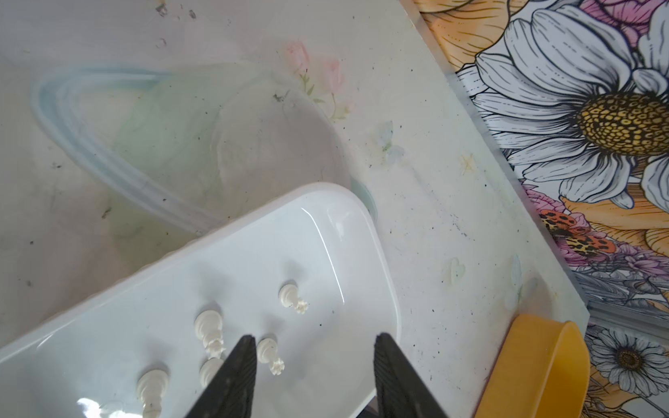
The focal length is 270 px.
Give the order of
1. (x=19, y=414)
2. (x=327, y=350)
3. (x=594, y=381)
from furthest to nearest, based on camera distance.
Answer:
(x=594, y=381)
(x=327, y=350)
(x=19, y=414)

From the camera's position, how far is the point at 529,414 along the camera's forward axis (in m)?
0.381

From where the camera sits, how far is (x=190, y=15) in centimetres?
18.7

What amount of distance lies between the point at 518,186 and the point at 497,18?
28.3cm

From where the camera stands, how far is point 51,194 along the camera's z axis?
0.152m

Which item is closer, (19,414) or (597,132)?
(19,414)

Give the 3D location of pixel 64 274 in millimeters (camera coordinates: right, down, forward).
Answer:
(-167, 38, 158)

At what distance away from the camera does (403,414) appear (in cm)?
7.4

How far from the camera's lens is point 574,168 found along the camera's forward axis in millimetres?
423

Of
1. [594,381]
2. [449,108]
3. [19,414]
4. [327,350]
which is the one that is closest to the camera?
[19,414]

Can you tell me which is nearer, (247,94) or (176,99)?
(176,99)

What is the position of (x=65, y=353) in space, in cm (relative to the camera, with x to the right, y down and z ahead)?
(-16.5, 8.3, 15.9)

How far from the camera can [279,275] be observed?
0.771 ft

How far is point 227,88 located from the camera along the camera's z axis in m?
0.204

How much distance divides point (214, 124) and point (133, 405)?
0.633ft

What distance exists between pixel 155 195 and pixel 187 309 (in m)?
0.081

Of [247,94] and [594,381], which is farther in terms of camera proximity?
[594,381]

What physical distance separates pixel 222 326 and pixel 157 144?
5.38 inches

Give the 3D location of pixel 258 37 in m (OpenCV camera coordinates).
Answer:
(-0.063, -0.132, 0.215)

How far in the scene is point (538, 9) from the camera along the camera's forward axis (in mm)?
284

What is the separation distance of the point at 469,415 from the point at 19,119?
570mm

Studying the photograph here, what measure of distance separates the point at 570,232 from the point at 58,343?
2.404 ft

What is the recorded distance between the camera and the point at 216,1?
0.642 feet
